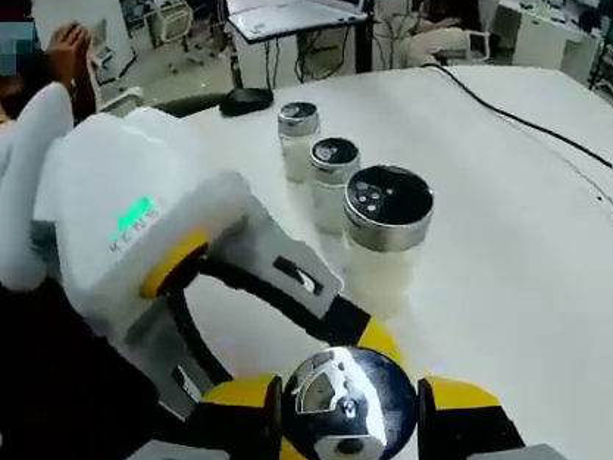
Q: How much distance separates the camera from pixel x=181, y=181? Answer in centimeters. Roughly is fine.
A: Approx. 7 cm
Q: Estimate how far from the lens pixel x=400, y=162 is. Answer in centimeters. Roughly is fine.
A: Approx. 39 cm
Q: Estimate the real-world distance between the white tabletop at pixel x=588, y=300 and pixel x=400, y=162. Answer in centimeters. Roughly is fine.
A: Approx. 29 cm
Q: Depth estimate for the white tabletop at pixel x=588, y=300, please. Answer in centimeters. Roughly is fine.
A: Approx. 22 cm
